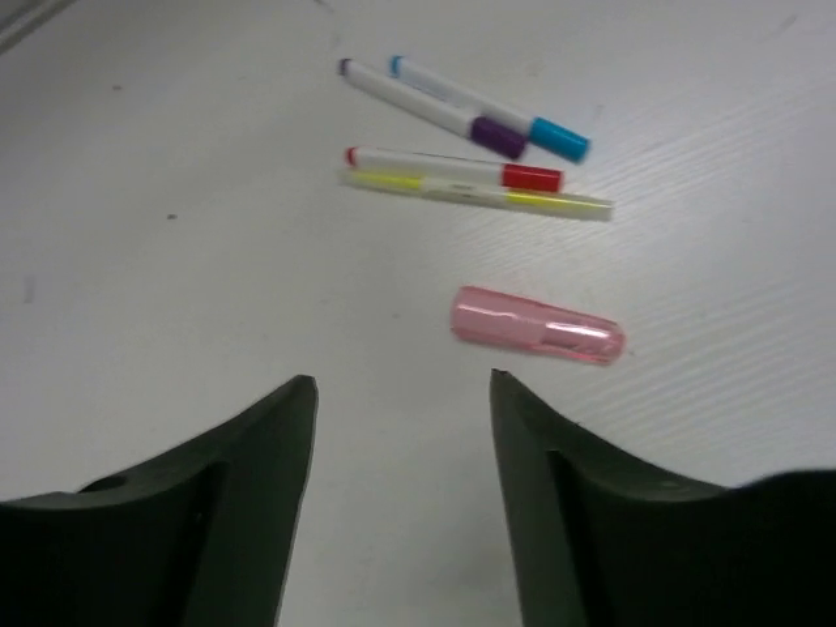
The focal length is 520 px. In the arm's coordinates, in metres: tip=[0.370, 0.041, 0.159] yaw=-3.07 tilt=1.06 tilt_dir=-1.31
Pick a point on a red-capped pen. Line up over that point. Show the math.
Red-capped pen: pixel (451, 170)
Going straight down, the gripper lands at: (494, 388)
Error right in the picture ≈ -0.016 m
Error up in the picture ≈ 0.117 m
Picture right, in the arm's axes = (cos(yaw), sin(yaw)) = (cos(-3.07), sin(-3.07)) = (-0.997, -0.072)
Picture up, in the arm's axes = (-sin(yaw), cos(yaw)) = (0.072, -0.997)
Move = error right * picture right + error up * picture up = -0.016 * (-0.997, -0.072) + 0.117 * (0.072, -0.997) = (0.024, -0.115) m
New position = tip + move = (0.370, 0.041) + (0.024, -0.115) = (0.394, -0.074) m
Distance to move = sqrt(0.024^2 + (-0.115)^2) = 0.117 m
Already lined up (within 0.02 m)? 0.117 >= 0.02, so no
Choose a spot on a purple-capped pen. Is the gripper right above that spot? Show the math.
Purple-capped pen: pixel (427, 103)
Going straight down, the gripper lands at: (494, 388)
Error right in the picture ≈ -0.027 m
Error up in the picture ≈ 0.157 m
Picture right, in the arm's axes = (cos(yaw), sin(yaw)) = (cos(-3.07), sin(-3.07)) = (-0.997, -0.072)
Picture up, in the arm's axes = (-sin(yaw), cos(yaw)) = (0.072, -0.997)
Move = error right * picture right + error up * picture up = -0.027 * (-0.997, -0.072) + 0.157 * (0.072, -0.997) = (0.038, -0.155) m
New position = tip + move = (0.370, 0.041) + (0.038, -0.155) = (0.408, -0.114) m
Distance to move = sqrt(0.038^2 + (-0.155)^2) = 0.160 m
Lined up (within 0.02 m)? 0.160 >= 0.02, so no
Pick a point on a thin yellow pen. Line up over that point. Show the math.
Thin yellow pen: pixel (477, 196)
Going straight down, the gripper lands at: (494, 388)
Error right in the picture ≈ -0.002 m
Error up in the picture ≈ 0.101 m
Picture right, in the arm's axes = (cos(yaw), sin(yaw)) = (cos(-3.07), sin(-3.07)) = (-0.997, -0.072)
Picture up, in the arm's axes = (-sin(yaw), cos(yaw)) = (0.072, -0.997)
Move = error right * picture right + error up * picture up = -0.002 * (-0.997, -0.072) + 0.101 * (0.072, -0.997) = (0.009, -0.101) m
New position = tip + move = (0.370, 0.041) + (0.009, -0.101) = (0.379, -0.060) m
Distance to move = sqrt(0.009^2 + (-0.101)^2) = 0.101 m
Already lined up (within 0.02 m)? 0.101 >= 0.02, so no
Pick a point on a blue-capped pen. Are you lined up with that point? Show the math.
Blue-capped pen: pixel (493, 109)
Going straight down, the gripper lands at: (494, 388)
Error right in the picture ≈ 0.010 m
Error up in the picture ≈ 0.147 m
Picture right, in the arm's axes = (cos(yaw), sin(yaw)) = (cos(-3.07), sin(-3.07)) = (-0.997, -0.072)
Picture up, in the arm's axes = (-sin(yaw), cos(yaw)) = (0.072, -0.997)
Move = error right * picture right + error up * picture up = 0.010 * (-0.997, -0.072) + 0.147 * (0.072, -0.997) = (0.001, -0.147) m
New position = tip + move = (0.370, 0.041) + (0.001, -0.147) = (0.371, -0.106) m
Distance to move = sqrt(0.001^2 + (-0.147)^2) = 0.147 m
Lined up (within 0.02 m)? 0.147 >= 0.02, so no
